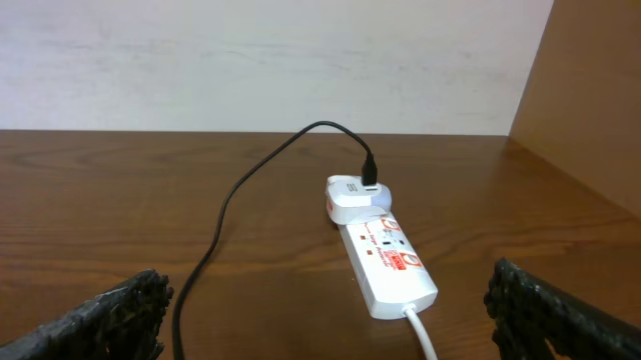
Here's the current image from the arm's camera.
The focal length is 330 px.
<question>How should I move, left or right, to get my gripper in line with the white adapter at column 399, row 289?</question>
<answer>It's right for the white adapter at column 399, row 289.</answer>
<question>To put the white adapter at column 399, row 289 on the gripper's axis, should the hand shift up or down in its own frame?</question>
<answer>Move down.</answer>
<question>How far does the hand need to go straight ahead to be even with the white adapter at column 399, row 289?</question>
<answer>Around 0.149 metres to go.</answer>
